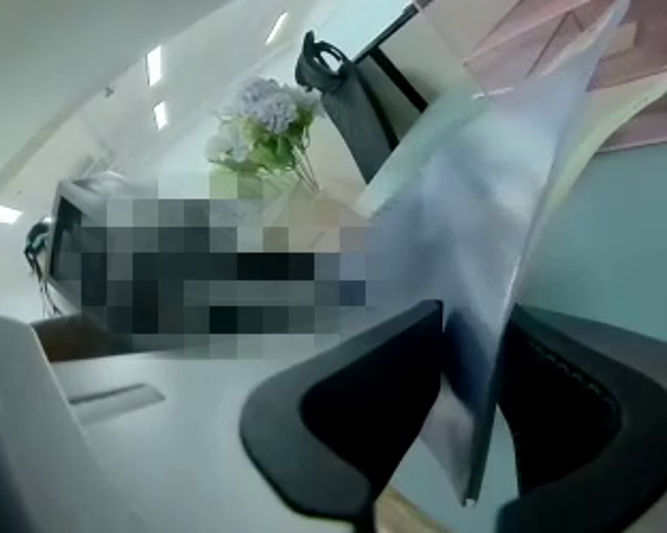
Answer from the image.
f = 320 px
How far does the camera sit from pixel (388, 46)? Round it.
0.80 m.
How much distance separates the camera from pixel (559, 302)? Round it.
0.23 m.
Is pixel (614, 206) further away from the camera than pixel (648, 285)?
Yep.
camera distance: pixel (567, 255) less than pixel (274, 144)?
Yep.
